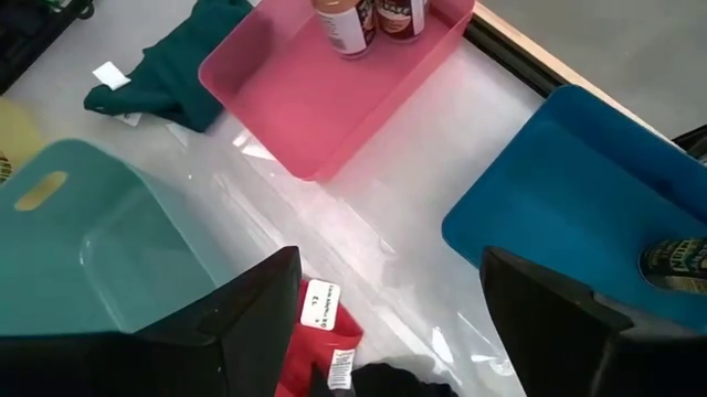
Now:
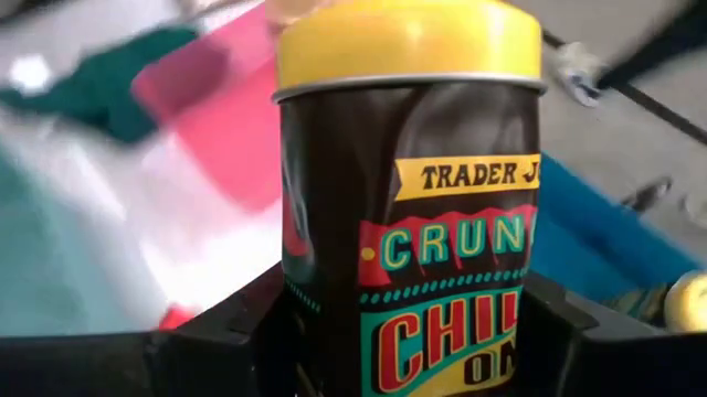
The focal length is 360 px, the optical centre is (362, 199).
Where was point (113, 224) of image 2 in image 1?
[211, 201]
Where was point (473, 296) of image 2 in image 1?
moved
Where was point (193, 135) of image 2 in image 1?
[257, 110]
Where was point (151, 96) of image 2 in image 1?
[215, 83]
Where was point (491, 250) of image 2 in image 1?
moved
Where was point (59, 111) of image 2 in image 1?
[142, 107]
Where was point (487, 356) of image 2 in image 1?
moved
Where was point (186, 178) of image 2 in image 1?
[259, 153]
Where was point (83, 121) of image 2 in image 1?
[163, 112]
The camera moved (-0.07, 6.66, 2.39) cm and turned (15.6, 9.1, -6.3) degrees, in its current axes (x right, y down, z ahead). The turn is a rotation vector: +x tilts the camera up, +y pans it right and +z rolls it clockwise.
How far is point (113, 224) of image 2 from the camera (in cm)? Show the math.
In image 1: (211, 201)
Lens distortion: small
Without the rotation = (211, 201) rotated by (-15.6, -9.1, 6.3) degrees = (126, 284)
Parallax in y = 284 - 224 = 60 px
Pixels from centre = 284 - 199 = 85 px
Depth = (focal length * move down - pixels from centre * move ahead) / parallax = (360 * 6.66 - 85 * 2.39) / 60 = (2397.6 - 203.15) / 60 = 2194.45 / 60 = 36.6 cm
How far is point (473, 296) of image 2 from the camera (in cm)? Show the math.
In image 1: it moved, so can't triangulate
Depth by eye ~ 6.2 cm
